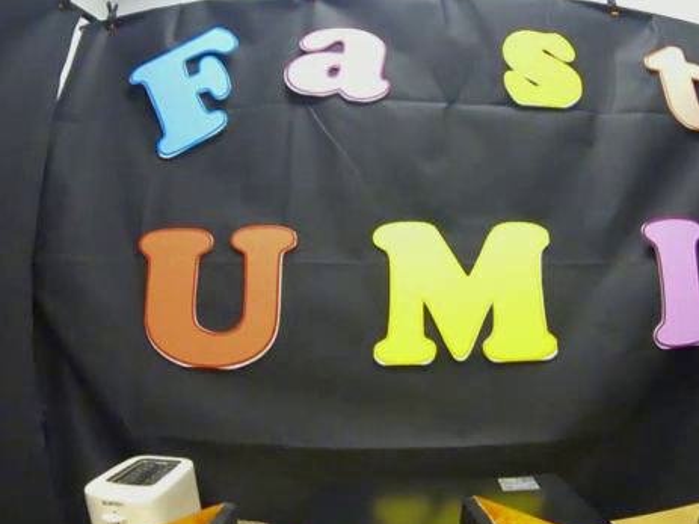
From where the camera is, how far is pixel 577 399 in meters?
0.750

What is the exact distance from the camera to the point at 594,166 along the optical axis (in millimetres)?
880

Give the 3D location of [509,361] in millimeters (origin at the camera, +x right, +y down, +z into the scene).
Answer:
(276, 192, 782)

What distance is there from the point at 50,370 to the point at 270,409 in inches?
18.60

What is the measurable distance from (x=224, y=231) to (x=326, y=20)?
608 mm

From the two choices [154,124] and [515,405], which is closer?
[515,405]

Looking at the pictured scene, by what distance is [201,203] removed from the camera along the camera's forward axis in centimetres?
91.0

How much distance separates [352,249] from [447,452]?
439 mm

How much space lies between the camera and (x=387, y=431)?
0.757 meters

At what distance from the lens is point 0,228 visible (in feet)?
2.414

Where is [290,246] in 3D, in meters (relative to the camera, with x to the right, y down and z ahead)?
(-0.106, -0.032, 0.869)

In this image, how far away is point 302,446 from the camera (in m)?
0.756

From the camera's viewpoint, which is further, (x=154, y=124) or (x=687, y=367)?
(x=154, y=124)

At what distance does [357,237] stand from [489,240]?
24.3cm

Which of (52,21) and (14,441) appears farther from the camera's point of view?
(52,21)

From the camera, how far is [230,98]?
960 millimetres

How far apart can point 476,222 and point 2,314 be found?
913 mm

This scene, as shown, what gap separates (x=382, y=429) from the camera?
2.489 ft

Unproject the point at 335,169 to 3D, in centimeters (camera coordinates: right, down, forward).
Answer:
(-2.6, -20.3, 92.1)

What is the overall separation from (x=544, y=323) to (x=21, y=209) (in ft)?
3.334

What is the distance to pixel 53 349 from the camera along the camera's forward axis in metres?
0.826
